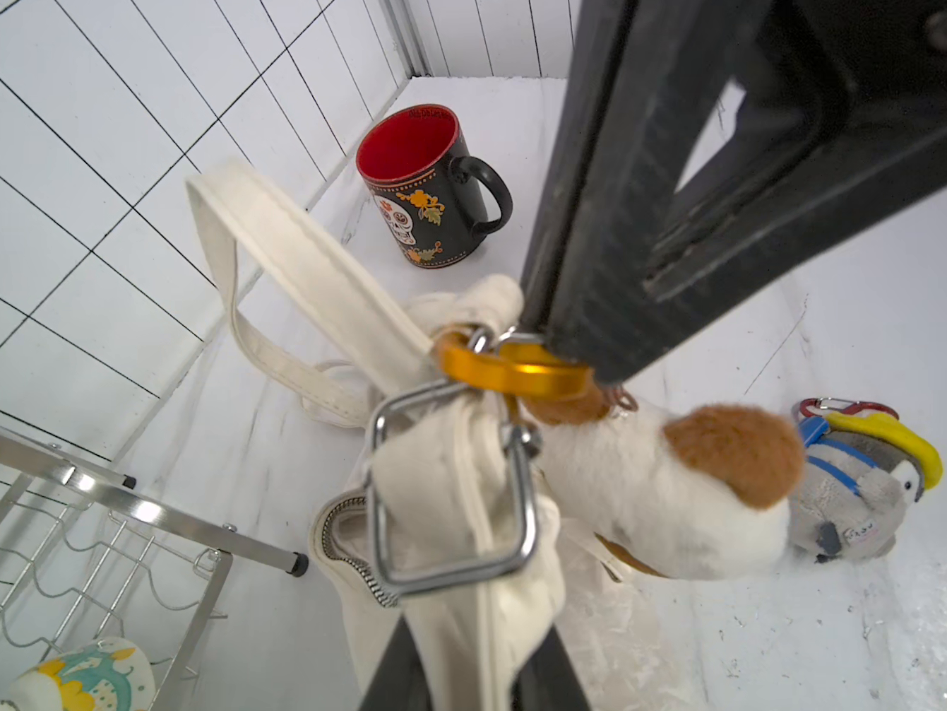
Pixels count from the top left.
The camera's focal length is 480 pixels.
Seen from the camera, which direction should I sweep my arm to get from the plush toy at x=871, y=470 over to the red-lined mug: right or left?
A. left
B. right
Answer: A.
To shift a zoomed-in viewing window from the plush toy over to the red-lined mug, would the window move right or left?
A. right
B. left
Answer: B.
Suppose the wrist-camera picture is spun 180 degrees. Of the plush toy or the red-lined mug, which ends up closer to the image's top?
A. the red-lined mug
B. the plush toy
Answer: B.
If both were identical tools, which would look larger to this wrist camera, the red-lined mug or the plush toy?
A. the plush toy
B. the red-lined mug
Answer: A.
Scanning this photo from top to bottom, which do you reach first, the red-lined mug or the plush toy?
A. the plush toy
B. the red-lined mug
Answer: B.
